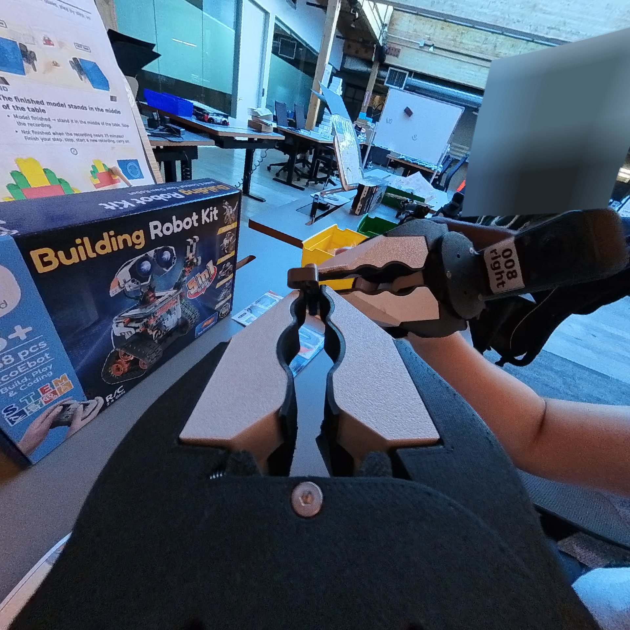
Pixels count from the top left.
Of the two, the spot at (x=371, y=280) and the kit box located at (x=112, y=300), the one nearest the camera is the spot at (x=371, y=280).
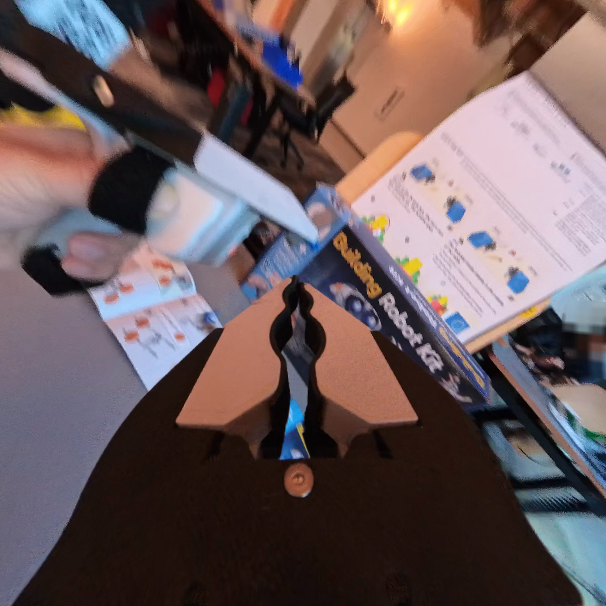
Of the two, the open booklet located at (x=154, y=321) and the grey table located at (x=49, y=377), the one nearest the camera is the grey table.
